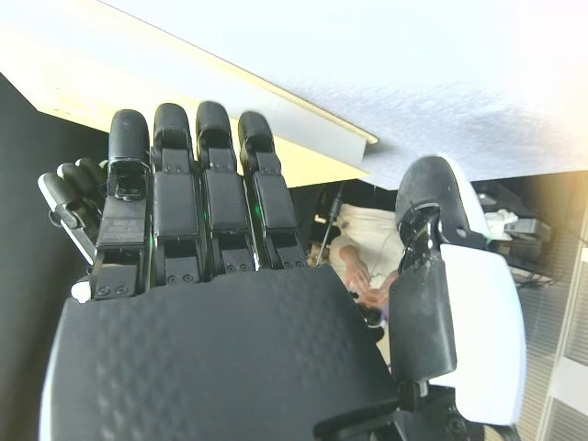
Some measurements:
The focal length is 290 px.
the spot at pixel <564, 422> range from camera	1.36 m
the spot at pixel <515, 50> depth value	0.11 m
camera depth of the spot at pixel <569, 346>	1.43 m
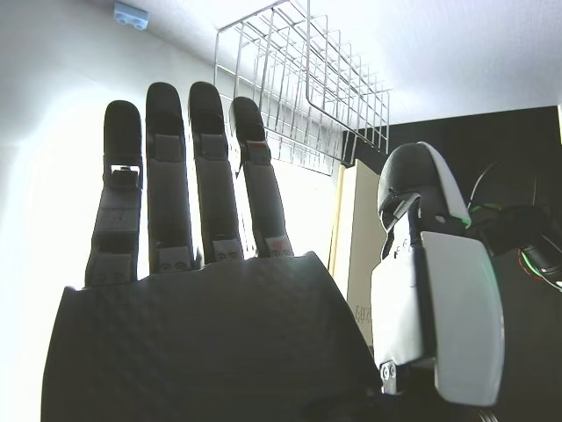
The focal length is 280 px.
the spot at pixel <90, 179> range from camera	0.28 m
the spot at pixel <412, 63> depth value	0.34 m
camera depth of the spot at pixel <181, 65>	0.34 m
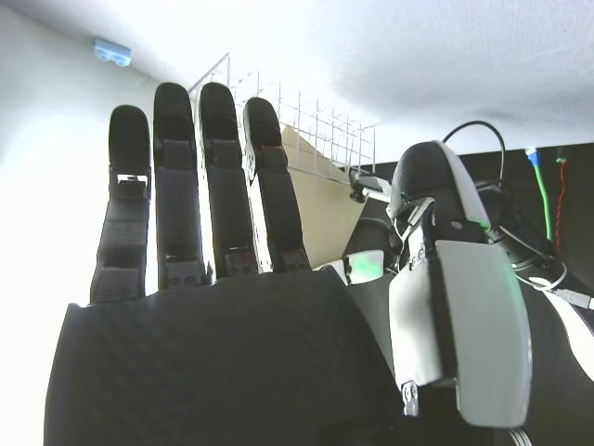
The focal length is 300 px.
the spot at pixel <30, 347> range from camera	0.25 m
the spot at pixel <57, 66> depth value	0.26 m
camera depth of the spot at pixel <373, 120>	0.41 m
